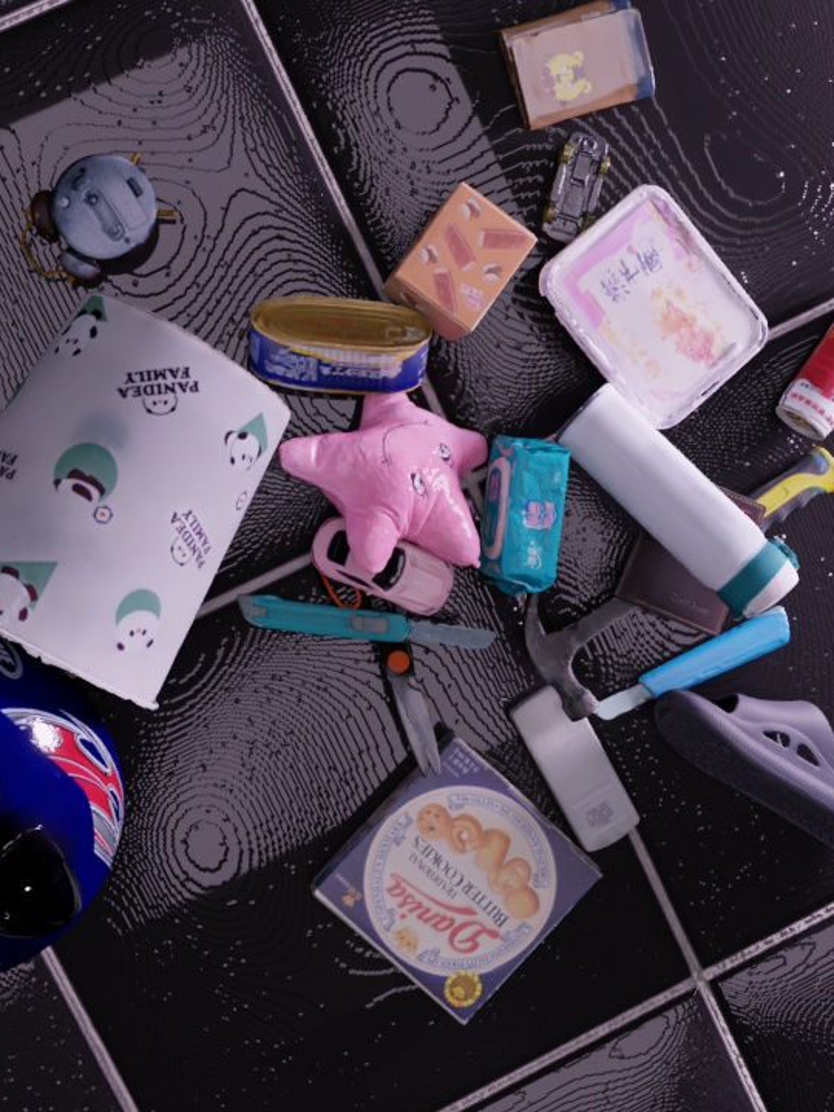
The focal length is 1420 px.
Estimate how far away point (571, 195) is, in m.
1.18
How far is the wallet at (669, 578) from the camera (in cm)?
120.8
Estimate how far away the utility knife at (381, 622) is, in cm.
118.1
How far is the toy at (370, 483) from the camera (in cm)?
115.7
